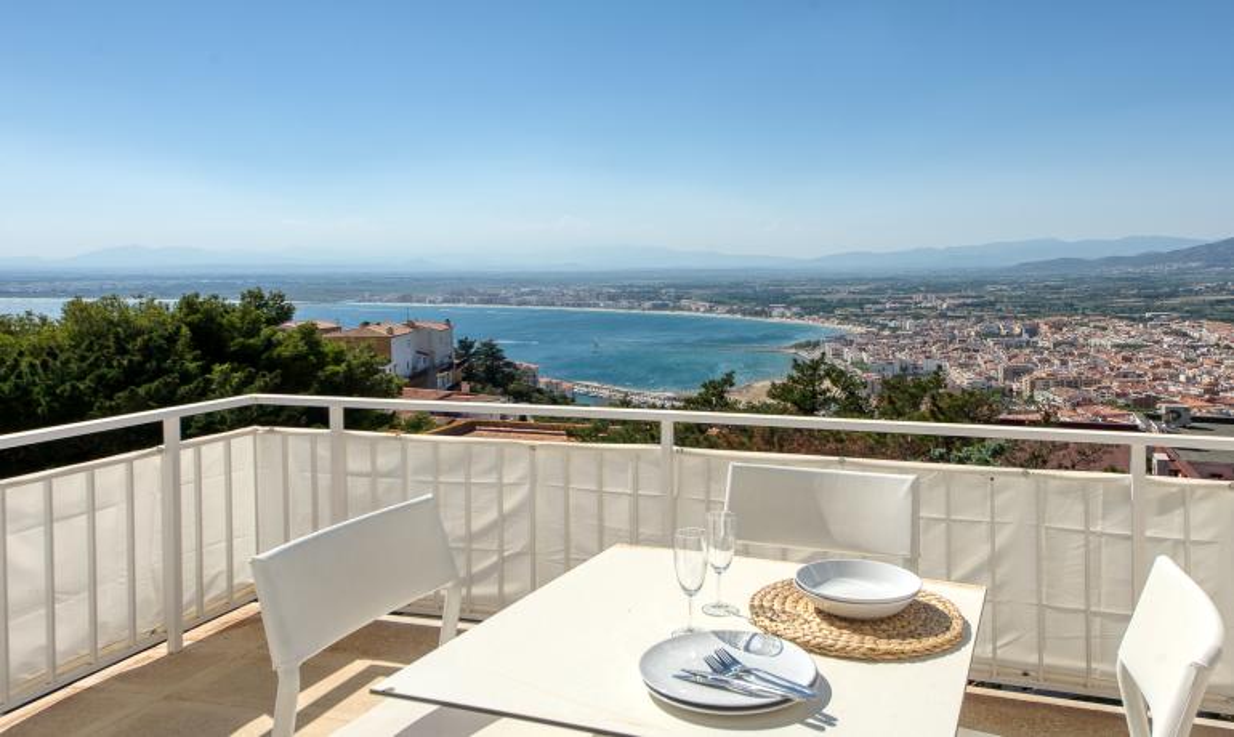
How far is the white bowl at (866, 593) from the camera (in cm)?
165.8
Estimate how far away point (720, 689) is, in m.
1.322
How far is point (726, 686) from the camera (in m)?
1.240
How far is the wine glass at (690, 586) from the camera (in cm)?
150.9
